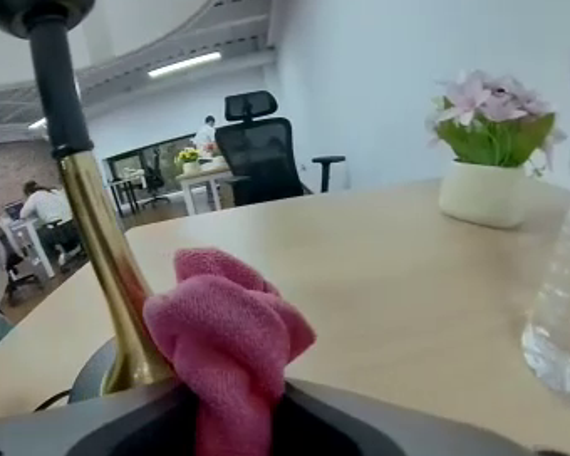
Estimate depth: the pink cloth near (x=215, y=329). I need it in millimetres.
80 mm
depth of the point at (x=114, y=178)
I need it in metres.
4.050 m
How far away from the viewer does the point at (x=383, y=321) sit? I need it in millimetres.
212 mm
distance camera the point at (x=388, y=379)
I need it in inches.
6.0 in
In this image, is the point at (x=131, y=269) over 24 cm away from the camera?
no
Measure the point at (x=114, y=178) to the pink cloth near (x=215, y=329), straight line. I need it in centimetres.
515.1 cm
